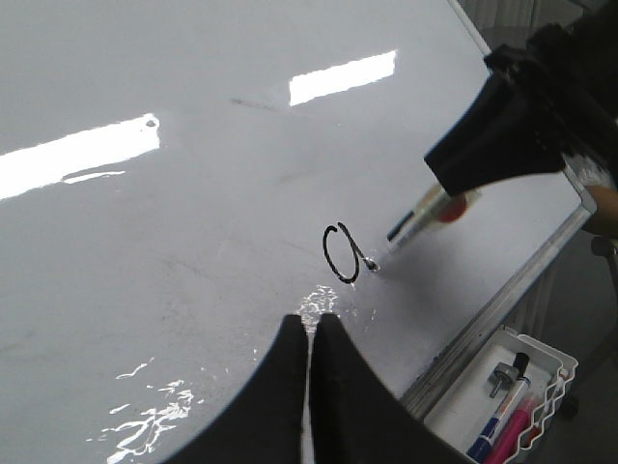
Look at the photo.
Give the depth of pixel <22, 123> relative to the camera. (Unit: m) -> Estimated at 0.281 meters.
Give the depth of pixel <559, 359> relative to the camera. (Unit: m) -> Estimated at 0.596 meters.
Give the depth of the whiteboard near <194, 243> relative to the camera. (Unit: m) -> Estimated at 0.312 meters.
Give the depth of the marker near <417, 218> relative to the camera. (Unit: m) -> Estimated at 0.366 meters.
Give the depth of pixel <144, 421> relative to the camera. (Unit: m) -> Estimated at 0.259 meters.
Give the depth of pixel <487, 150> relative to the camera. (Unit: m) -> Estimated at 0.309 meters.
